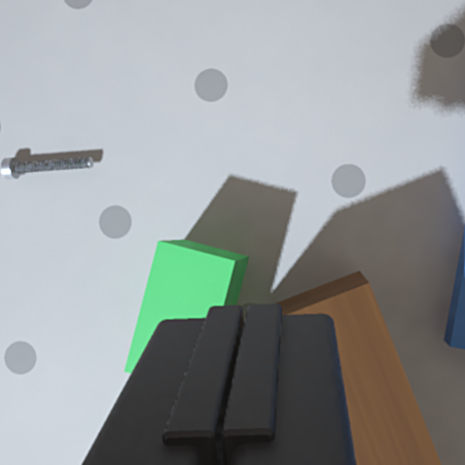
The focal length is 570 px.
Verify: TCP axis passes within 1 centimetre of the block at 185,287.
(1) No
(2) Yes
1
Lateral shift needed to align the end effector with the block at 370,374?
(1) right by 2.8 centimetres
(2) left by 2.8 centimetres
1
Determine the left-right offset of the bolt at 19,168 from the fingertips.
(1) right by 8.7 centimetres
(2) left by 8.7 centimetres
2
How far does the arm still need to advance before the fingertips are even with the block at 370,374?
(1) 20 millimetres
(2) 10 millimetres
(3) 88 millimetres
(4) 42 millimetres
4
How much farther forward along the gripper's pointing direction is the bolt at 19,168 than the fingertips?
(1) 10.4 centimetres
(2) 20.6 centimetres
1
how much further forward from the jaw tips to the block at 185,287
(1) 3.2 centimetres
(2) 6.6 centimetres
2
